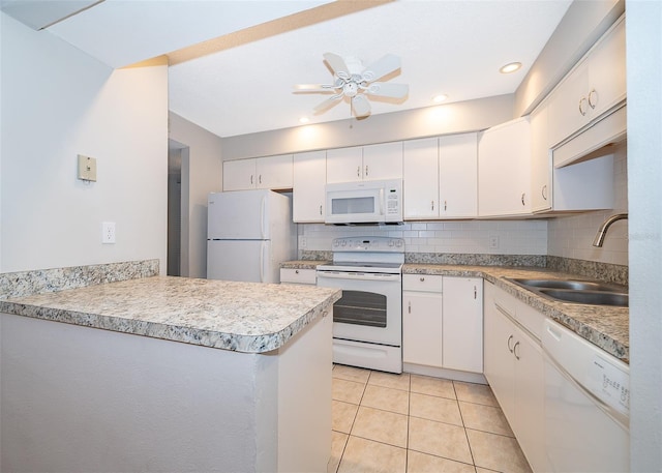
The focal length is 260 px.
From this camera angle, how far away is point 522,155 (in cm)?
206

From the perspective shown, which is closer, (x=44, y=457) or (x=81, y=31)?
(x=44, y=457)

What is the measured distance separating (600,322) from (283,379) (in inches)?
39.8

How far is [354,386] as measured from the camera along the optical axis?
2.12 meters

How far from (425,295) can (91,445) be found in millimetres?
2112

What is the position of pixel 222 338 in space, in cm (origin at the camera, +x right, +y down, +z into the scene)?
(-27, 25, 65)

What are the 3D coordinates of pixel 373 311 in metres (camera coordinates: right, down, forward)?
(0.38, 0.66, 2.35)

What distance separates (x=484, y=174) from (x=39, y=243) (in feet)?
9.43

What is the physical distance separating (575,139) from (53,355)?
2528 mm

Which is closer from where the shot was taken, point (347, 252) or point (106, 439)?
point (106, 439)

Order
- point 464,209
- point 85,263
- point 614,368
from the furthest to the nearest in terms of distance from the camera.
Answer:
point 464,209, point 85,263, point 614,368

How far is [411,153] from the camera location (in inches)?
101

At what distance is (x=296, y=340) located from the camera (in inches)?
34.6

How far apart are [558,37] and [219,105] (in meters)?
2.49

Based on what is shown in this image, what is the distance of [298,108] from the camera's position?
8.22 feet

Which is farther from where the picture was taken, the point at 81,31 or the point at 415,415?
the point at 415,415

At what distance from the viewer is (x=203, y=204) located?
9.78 feet

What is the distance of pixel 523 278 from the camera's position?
1734 mm

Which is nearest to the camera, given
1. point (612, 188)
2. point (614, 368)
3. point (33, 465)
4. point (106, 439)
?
point (614, 368)

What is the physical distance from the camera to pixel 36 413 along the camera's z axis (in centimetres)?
98

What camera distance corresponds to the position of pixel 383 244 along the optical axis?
281cm

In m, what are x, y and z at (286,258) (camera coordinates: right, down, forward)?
(-0.51, 0.24, 2.97)

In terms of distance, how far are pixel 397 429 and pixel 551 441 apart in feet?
2.81
